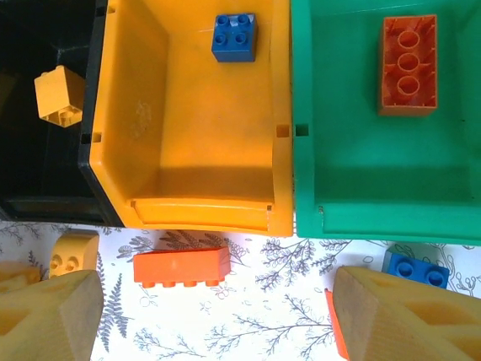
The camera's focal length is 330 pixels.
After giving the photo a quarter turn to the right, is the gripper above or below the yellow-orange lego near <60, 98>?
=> below
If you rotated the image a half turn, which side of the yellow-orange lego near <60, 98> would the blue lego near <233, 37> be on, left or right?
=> left
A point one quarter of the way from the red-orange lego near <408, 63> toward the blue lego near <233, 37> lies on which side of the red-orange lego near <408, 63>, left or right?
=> left
